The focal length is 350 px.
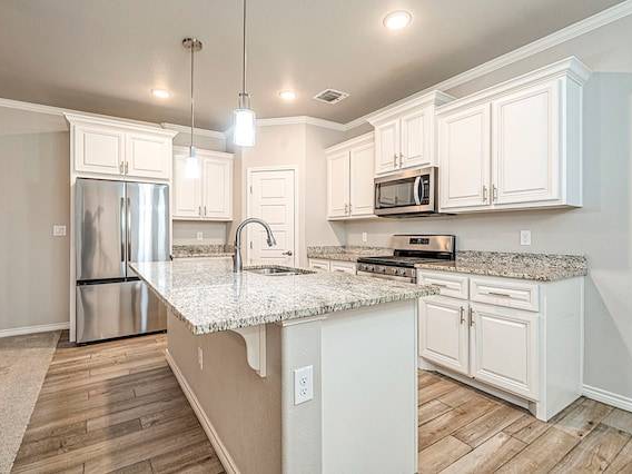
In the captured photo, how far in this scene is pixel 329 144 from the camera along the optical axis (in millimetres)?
4594

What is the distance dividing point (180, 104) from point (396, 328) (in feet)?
11.7

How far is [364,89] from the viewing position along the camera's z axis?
140 inches

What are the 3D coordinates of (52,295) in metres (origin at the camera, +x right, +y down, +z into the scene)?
(-3.02, 0.67, 3.99)

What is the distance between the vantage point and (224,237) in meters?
5.02

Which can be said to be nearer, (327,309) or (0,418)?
(327,309)

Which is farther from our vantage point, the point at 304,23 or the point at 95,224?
the point at 95,224

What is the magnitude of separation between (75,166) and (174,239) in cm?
144

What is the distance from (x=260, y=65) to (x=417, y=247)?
2281 mm

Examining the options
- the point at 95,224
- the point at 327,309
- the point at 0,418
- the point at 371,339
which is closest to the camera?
the point at 327,309

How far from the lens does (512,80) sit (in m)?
2.47

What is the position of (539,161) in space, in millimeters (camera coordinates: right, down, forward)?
(1517, -510, 2361)

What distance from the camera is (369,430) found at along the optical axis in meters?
1.44

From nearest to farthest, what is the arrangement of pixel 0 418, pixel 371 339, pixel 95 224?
pixel 371 339 < pixel 0 418 < pixel 95 224

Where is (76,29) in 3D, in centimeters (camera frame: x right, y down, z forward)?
(-172, -148, 249)

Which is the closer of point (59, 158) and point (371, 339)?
point (371, 339)

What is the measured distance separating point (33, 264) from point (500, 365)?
4692 mm

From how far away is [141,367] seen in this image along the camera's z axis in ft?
9.64

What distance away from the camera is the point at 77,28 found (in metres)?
2.47

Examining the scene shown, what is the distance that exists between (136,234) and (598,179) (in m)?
4.12

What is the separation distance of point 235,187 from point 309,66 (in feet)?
7.06

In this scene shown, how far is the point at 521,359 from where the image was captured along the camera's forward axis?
7.18ft

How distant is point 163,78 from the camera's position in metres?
3.26
